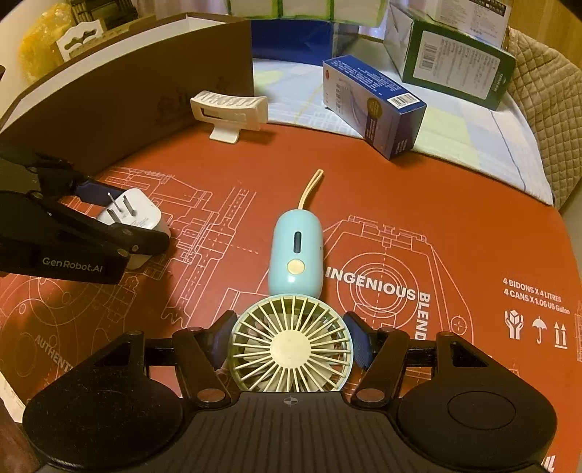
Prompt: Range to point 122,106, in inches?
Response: 8.4 in

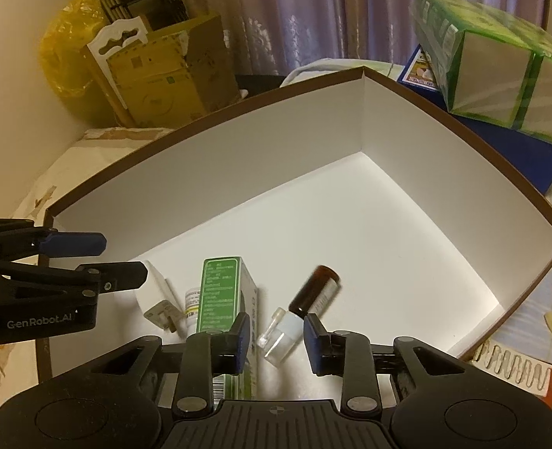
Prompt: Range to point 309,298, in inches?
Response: 8.8 in

